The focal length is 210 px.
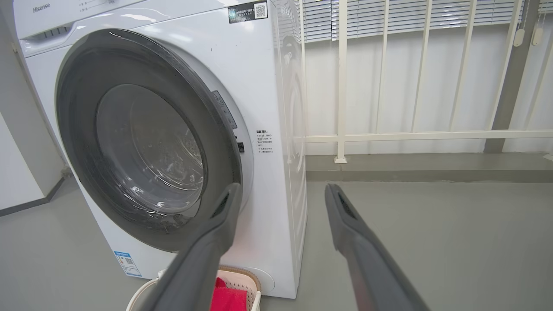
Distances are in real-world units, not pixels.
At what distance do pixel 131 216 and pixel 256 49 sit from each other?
0.52 meters

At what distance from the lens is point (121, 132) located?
0.55 metres

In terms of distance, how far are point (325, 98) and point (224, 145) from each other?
3.738 ft

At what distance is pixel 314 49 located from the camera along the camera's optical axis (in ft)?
4.20

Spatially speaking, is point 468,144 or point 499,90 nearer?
point 499,90

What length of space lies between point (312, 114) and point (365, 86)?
0.36 metres

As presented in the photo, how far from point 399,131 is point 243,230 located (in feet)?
4.14

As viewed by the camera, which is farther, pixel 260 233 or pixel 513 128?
pixel 513 128

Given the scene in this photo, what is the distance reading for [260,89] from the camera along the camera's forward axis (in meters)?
0.39

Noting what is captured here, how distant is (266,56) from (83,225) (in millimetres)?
1395

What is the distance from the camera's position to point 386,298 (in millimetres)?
58

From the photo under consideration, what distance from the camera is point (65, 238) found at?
3.419ft

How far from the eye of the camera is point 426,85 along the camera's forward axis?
121.4cm

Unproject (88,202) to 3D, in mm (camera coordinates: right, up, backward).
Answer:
(-567, -90, -626)

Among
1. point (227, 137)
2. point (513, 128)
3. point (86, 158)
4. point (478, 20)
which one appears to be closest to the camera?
point (227, 137)

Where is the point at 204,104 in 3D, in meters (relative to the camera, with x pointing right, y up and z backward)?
(-0.128, 0.122, -0.378)

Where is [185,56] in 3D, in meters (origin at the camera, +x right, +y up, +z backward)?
(-0.174, 0.223, -0.401)

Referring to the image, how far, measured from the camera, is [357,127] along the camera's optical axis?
1.41 meters

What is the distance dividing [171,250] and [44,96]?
50.2 cm

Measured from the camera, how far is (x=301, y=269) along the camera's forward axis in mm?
729

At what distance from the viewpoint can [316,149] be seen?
1.51m

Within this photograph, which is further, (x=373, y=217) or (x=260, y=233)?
(x=373, y=217)

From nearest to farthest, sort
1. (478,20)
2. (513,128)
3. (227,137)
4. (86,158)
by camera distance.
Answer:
(227,137)
(86,158)
(478,20)
(513,128)
